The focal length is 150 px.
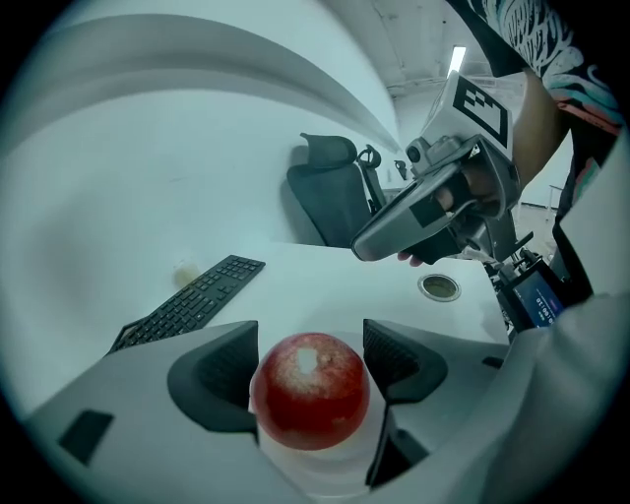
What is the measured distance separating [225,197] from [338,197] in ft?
1.70

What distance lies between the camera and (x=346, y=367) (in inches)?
2.59

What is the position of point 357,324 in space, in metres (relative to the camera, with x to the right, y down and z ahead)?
(0.064, 0.111, 0.207)

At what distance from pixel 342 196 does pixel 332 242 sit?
0.26 metres

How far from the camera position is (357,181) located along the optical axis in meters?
0.84

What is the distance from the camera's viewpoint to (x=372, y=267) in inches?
12.63

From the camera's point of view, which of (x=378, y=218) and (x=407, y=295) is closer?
(x=378, y=218)

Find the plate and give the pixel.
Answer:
(330, 471)

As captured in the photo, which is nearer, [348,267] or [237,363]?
[237,363]

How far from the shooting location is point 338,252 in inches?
15.46

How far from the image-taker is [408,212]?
9.1 cm

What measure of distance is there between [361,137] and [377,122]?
0.35 meters

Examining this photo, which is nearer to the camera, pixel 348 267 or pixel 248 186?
pixel 348 267

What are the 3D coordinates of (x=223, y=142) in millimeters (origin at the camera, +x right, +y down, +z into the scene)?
(-295, -352, 373)

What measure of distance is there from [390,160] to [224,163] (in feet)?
10.05

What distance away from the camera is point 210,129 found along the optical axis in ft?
1.07

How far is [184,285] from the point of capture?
0.32 meters

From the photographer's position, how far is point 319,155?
590mm

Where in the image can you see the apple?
(309,389)
